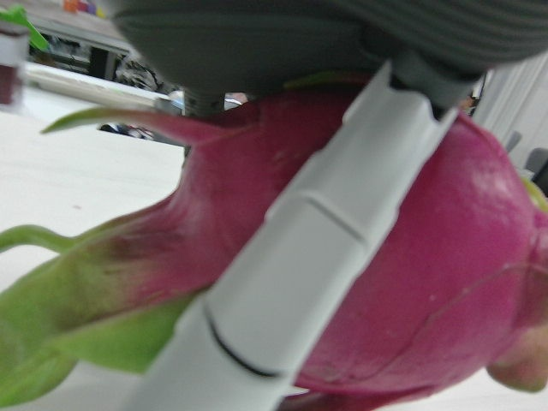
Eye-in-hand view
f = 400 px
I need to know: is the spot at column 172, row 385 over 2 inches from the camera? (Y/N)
Y
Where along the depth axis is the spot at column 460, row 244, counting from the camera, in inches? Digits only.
4
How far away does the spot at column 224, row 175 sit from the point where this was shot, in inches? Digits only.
4
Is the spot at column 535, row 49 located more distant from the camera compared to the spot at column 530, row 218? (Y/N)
N
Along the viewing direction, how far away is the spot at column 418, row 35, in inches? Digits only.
3
